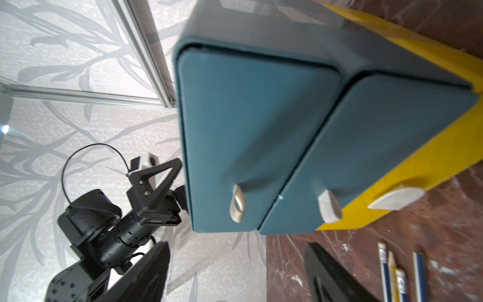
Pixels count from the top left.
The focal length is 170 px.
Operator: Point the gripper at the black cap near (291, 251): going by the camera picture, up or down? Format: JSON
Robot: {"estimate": null}
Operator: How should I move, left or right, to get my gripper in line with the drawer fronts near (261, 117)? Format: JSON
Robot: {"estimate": "right"}
